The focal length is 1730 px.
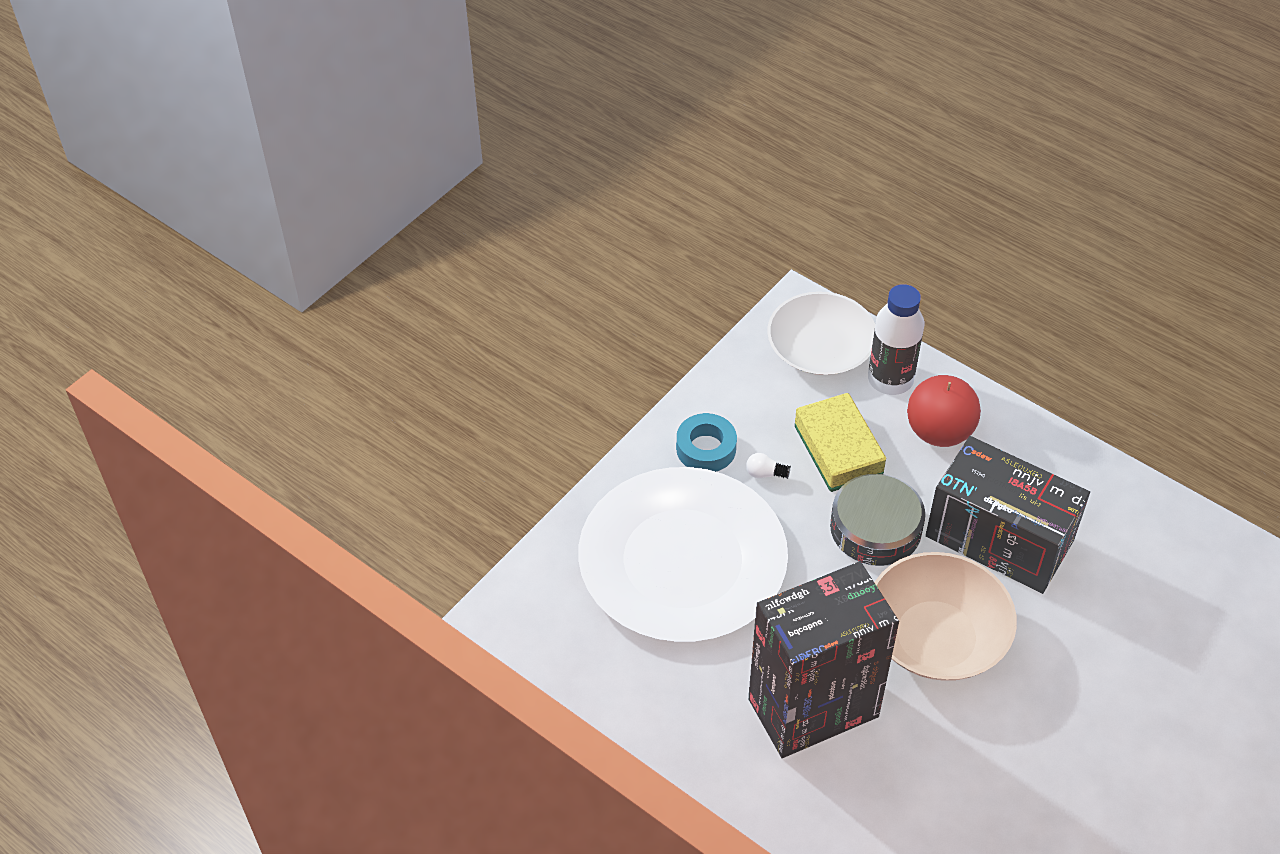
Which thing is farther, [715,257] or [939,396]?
[715,257]

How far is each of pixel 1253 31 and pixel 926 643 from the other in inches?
91.31

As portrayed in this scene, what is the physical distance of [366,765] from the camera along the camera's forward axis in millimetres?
1124

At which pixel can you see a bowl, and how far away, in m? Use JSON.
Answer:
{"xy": [821, 333], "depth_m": 1.761}

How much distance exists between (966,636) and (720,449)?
0.956 ft

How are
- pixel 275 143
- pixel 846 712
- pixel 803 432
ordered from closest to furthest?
pixel 846 712 < pixel 803 432 < pixel 275 143

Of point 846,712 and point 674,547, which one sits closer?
point 846,712

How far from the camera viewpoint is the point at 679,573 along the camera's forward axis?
1.584 m

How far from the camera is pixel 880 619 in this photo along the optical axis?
1.372 m

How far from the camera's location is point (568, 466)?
2769mm

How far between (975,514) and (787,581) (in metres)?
0.180

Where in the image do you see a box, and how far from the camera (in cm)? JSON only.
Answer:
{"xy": [1006, 513], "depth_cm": 153.1}

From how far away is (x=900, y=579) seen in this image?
1.555 metres

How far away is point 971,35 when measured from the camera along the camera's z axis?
3.413 meters

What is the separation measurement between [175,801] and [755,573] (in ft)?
3.912

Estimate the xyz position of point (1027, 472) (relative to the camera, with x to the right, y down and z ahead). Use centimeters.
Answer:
(34.8, 4.1, 155.8)

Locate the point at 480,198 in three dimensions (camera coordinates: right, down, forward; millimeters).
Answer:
(-289, -414, 3143)

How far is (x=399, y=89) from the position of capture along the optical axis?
2.878 metres

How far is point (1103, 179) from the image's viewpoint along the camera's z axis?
3163 mm
